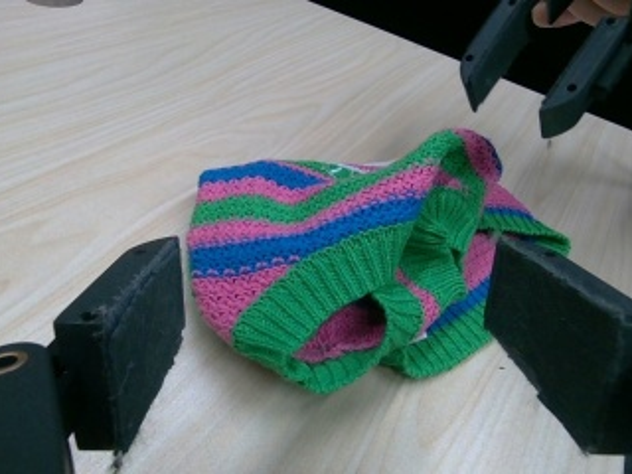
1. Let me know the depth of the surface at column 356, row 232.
165 mm
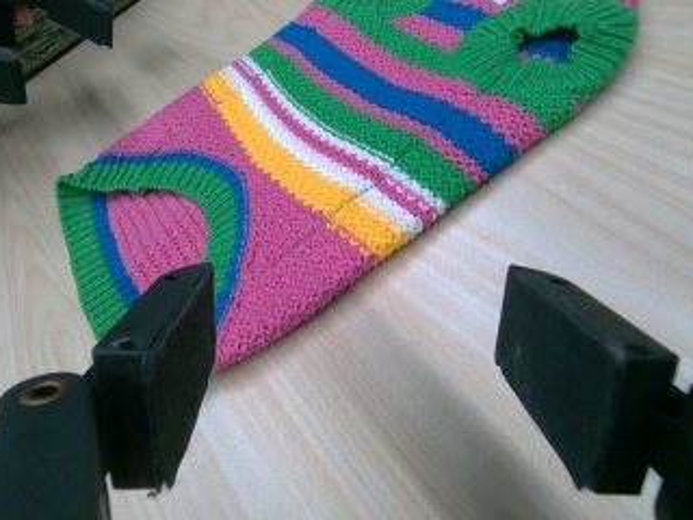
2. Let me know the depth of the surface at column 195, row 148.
224 mm
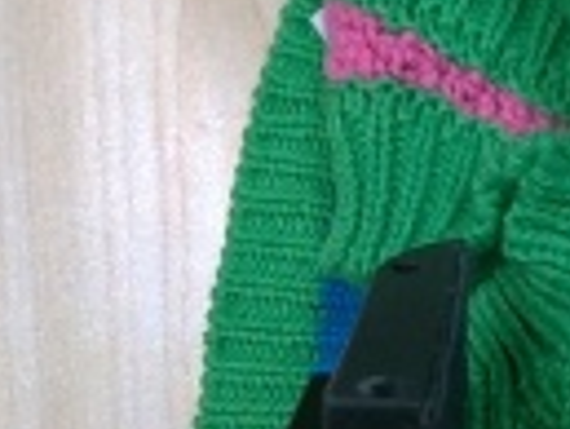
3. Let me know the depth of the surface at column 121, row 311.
150 mm
